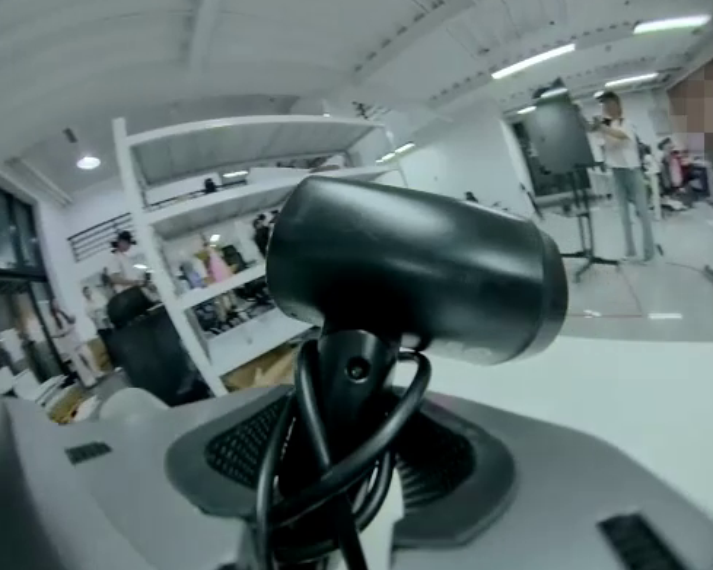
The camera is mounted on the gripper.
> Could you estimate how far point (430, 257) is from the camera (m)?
0.086 m.
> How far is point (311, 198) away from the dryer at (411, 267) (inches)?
2.1 in.
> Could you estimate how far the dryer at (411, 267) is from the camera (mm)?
87 mm.
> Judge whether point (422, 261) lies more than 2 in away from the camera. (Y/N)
Y.
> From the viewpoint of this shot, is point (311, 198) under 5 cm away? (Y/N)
N.
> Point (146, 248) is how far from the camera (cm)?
71.0 cm.
